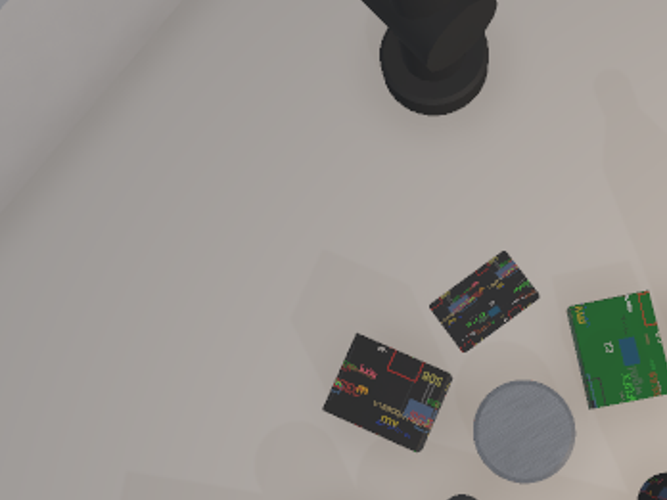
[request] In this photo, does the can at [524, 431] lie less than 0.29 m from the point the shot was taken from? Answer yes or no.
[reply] No
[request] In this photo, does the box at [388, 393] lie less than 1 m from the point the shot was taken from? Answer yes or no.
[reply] Yes
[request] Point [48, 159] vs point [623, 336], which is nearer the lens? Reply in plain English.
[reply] I'd say point [623, 336].
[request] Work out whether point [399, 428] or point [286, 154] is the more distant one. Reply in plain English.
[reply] The farther one is point [286, 154].
